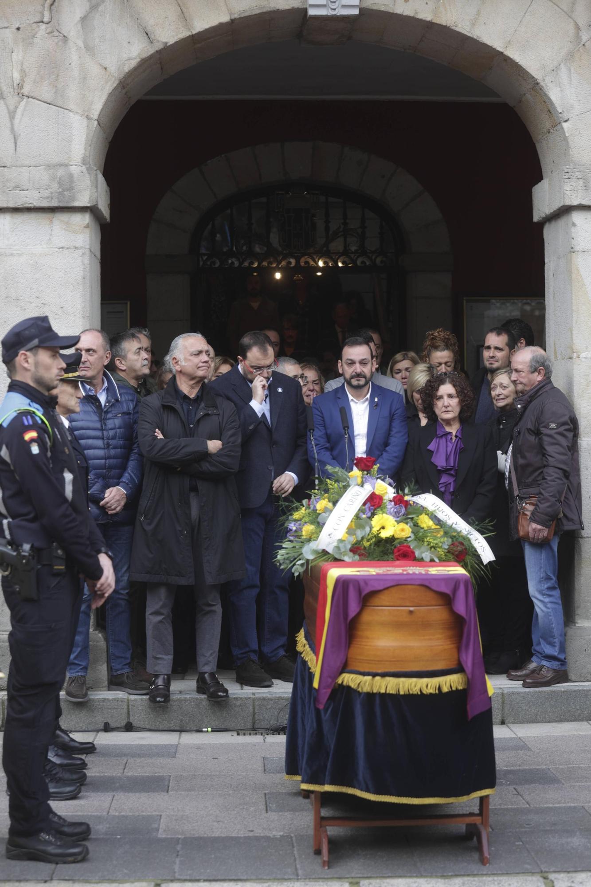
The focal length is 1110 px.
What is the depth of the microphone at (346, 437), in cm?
675.8
